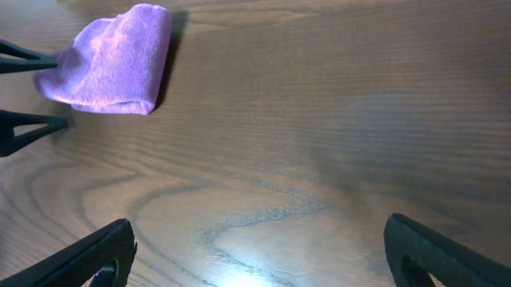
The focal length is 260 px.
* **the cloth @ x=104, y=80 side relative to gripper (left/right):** left
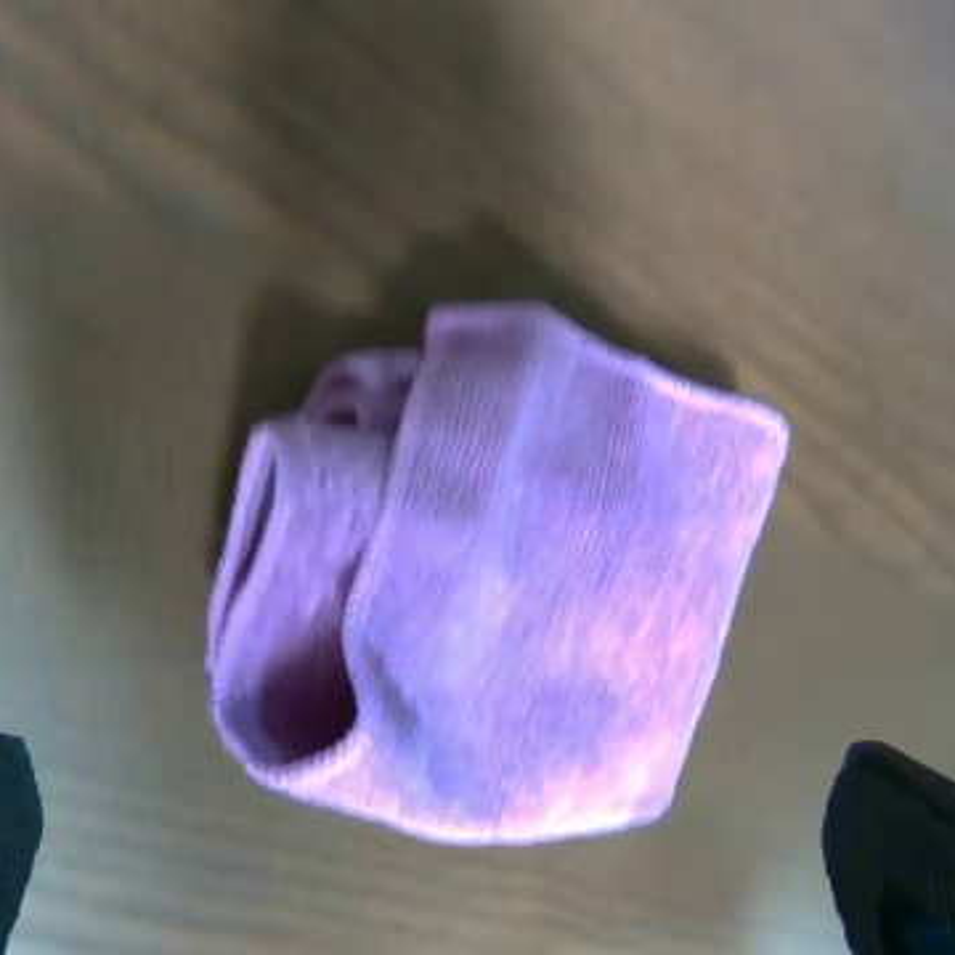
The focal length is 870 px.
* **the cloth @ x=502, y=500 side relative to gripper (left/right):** right
